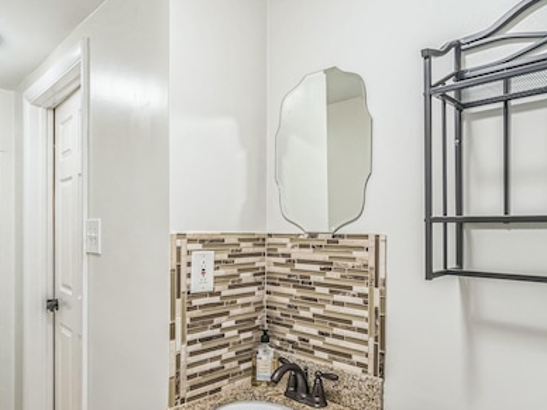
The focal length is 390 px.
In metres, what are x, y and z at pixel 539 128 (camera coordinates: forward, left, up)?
(0.90, -0.63, 0.18)

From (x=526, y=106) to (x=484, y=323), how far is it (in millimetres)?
549

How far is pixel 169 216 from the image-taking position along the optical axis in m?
1.26

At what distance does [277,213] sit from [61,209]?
4.95 feet

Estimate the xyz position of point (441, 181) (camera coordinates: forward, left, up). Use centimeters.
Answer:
(106, -47, 7)

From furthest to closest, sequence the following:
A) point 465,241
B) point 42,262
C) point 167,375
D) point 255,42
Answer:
point 42,262
point 255,42
point 167,375
point 465,241

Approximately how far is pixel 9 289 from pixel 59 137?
1049mm

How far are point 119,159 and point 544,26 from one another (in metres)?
1.39

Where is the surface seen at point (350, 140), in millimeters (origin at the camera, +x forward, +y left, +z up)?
(1295, -256, 211)

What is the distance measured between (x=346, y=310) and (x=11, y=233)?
7.70 feet

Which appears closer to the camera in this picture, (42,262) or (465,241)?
(465,241)

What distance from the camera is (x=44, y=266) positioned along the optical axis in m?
2.44

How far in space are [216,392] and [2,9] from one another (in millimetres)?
1764

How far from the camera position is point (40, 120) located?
96.6 inches

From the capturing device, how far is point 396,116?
3.87 ft

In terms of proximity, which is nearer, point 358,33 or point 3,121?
point 358,33

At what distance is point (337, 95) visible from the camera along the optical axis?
1333mm

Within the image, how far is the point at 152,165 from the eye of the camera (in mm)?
1343

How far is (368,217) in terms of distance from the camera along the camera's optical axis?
1230 mm

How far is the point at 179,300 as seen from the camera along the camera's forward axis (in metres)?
1.25

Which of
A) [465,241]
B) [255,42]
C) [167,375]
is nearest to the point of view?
[465,241]

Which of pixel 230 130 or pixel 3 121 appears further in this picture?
pixel 3 121

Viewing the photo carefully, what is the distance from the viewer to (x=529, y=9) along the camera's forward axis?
93cm
